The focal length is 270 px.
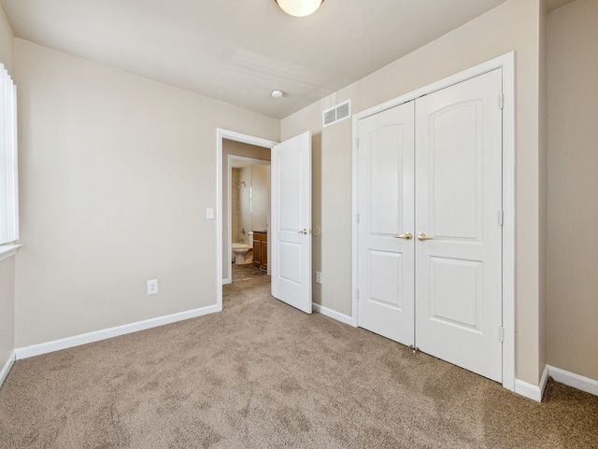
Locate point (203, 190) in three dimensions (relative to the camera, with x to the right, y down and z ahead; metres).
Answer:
(-1.09, -0.38, 3.07)

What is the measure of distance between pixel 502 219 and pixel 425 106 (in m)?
1.04

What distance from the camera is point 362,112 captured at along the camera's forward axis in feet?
8.65

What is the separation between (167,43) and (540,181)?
2802 millimetres

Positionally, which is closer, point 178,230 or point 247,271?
point 178,230

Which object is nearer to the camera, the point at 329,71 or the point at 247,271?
the point at 329,71

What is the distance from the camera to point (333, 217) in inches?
118

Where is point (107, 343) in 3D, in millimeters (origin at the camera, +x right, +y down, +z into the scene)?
(-1688, 1048, 2381)

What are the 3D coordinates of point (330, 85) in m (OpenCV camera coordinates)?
(0.33, -1.45, 2.81)

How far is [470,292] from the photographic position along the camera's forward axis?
1.92 m

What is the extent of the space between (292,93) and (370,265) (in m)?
2.03

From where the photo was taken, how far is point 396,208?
236 cm

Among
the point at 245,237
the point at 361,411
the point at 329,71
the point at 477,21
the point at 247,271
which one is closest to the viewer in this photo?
the point at 361,411

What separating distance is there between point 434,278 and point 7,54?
354cm

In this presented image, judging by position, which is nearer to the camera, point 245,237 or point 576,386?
point 576,386

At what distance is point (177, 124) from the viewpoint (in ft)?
9.43

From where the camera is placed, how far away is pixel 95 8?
5.77ft

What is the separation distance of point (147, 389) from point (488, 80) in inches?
119

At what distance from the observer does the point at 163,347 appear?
2.30 meters

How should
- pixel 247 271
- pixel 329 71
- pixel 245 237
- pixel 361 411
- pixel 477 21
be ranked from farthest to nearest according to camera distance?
pixel 245 237 > pixel 247 271 > pixel 329 71 > pixel 477 21 > pixel 361 411

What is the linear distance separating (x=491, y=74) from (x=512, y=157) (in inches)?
23.0

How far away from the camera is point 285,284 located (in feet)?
11.5

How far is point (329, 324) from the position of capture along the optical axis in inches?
110
